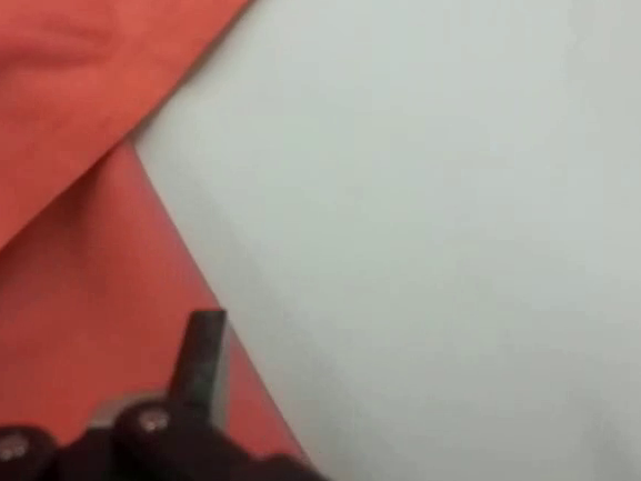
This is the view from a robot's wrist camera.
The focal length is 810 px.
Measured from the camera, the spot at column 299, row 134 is 27.5 cm away.
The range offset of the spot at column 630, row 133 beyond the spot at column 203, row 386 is 14.2 cm.
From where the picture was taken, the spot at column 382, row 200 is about 27.9 cm away.
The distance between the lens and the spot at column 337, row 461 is 30.6 cm.
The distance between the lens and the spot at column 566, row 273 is 28.3 cm.
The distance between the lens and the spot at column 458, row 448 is 30.4 cm.
